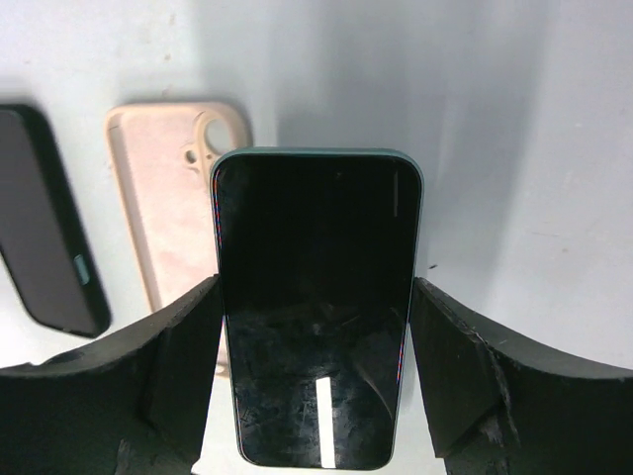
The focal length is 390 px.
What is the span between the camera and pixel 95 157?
20.9 centimetres

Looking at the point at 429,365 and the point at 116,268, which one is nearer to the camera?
the point at 429,365

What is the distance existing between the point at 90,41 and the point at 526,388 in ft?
0.720

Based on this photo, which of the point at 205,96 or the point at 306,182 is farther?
the point at 205,96

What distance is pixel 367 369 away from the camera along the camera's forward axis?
6.08 inches

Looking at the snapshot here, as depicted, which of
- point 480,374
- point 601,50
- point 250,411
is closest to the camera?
point 480,374

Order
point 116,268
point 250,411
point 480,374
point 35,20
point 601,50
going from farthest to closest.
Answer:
point 116,268, point 35,20, point 250,411, point 601,50, point 480,374

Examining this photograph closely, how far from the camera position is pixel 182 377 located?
0.100 metres

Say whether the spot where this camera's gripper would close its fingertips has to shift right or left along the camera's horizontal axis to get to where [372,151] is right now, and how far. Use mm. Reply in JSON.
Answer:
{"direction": "right", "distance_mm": 18}

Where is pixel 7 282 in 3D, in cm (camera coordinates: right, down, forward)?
(-24.2, 3.3, 29.5)

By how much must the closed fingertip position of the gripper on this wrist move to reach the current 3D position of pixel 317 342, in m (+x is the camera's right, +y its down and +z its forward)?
(0.000, 0.023, 0.002)

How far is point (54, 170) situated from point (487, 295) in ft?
0.770

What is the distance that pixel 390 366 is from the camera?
15.4cm

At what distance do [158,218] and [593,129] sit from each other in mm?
197

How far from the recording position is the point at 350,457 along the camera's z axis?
174 mm

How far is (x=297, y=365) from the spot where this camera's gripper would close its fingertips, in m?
0.035

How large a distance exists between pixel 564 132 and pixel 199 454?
15.5 cm

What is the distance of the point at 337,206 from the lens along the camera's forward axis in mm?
131

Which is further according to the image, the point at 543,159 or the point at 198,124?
the point at 198,124

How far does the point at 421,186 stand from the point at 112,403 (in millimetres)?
103

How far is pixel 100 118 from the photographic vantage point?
19.7 centimetres

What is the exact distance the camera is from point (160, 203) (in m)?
0.204

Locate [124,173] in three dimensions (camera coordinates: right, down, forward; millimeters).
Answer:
(-105, -36, 205)

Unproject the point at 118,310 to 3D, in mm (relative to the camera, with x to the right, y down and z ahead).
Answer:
(-135, 47, 256)

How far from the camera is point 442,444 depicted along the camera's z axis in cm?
10.8

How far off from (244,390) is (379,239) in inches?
3.41

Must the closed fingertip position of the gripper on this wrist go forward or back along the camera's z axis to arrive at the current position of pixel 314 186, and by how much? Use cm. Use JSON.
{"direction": "back", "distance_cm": 2.0}
